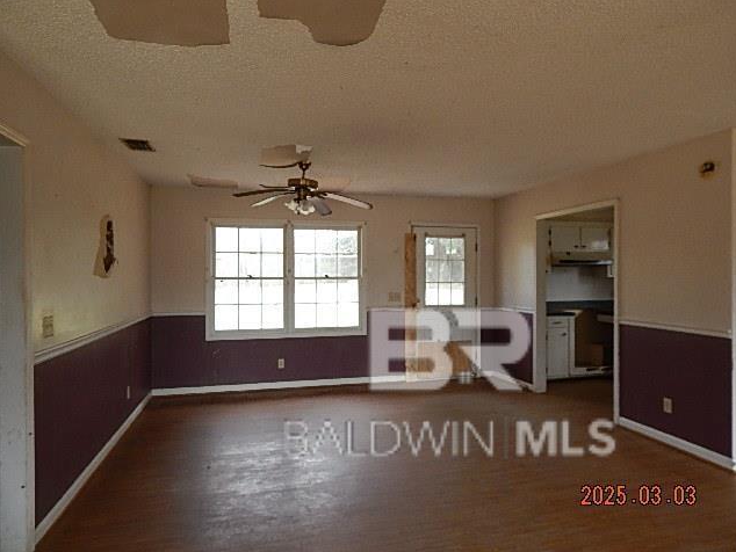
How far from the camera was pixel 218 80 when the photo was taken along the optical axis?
8.50 feet

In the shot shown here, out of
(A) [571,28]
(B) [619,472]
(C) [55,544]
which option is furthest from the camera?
(B) [619,472]

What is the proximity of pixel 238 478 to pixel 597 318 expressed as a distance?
5474 mm

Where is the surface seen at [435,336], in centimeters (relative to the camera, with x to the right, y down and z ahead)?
(89, 80, 650)

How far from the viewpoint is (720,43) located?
86.3 inches

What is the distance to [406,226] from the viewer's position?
21.1 feet

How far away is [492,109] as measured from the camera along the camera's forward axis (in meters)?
3.05

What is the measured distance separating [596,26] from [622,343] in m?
3.27

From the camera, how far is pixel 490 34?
82.4 inches

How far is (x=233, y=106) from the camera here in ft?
9.77

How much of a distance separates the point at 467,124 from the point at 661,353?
2.51 meters

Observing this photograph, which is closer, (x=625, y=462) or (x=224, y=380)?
(x=625, y=462)

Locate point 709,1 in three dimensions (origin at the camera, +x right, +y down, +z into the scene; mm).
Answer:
(1290, -1036, 1860)

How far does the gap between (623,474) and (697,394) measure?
36.4 inches

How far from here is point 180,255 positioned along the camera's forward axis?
577 cm

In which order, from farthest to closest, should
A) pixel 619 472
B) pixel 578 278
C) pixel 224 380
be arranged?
pixel 578 278 > pixel 224 380 > pixel 619 472

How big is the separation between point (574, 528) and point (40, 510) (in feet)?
9.38

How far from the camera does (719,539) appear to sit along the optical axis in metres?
2.57

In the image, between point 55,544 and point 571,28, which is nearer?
point 571,28

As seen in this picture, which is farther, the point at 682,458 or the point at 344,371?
the point at 344,371

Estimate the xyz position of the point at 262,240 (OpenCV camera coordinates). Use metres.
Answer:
(-1.28, -0.43, 6.01)

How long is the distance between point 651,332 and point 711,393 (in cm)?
68

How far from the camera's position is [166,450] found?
3925mm
